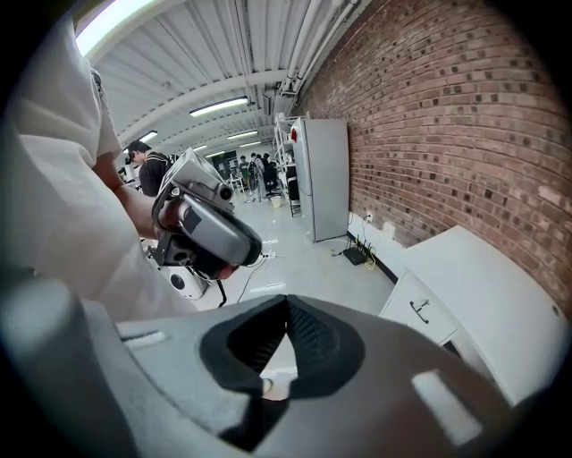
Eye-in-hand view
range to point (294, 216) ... 274 centimeters
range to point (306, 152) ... 134 centimeters
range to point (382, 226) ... 121 centimeters
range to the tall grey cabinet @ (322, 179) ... 150 centimeters
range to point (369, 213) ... 140 centimeters
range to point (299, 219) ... 261 centimeters
